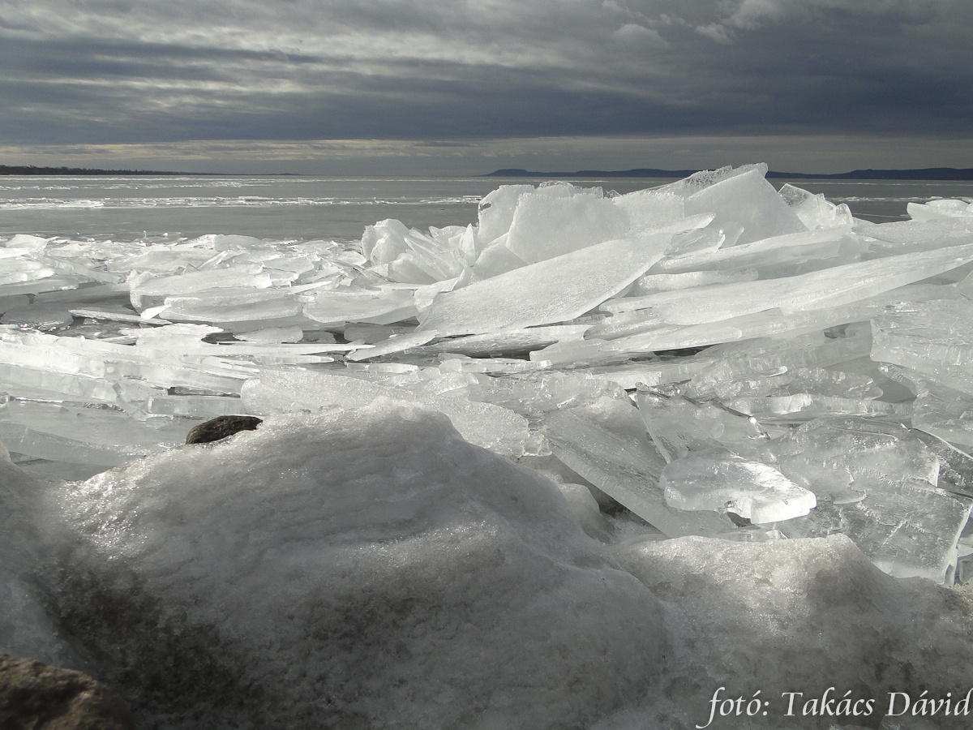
The vertical ice shard at (624, 473) — depth?
Answer:
Roughly 1.63 m from the viewpoint.
the depth at the dark rock at (222, 428)?
Answer:
About 1.54 m.
Pixel (932, 615) and pixel (955, 518): which of them is farther from the lens?
Answer:
pixel (955, 518)
Tell me which of pixel (410, 444) and pixel (618, 614) is more distant from the lens.
Answer:
Pixel (410, 444), by depth.
What is the distance between the dark rock at (222, 428) and the vertical ice shard at (624, 473), measured point to point?
Answer:
Estimated: 0.82 m.
Between pixel (932, 615) and pixel (955, 518), how far is it?
Answer:
Best guess: 0.34 m.
What's the straight distance from pixel (410, 444) over to pixel (618, 614)?
Answer:
About 0.44 m, straight-line.
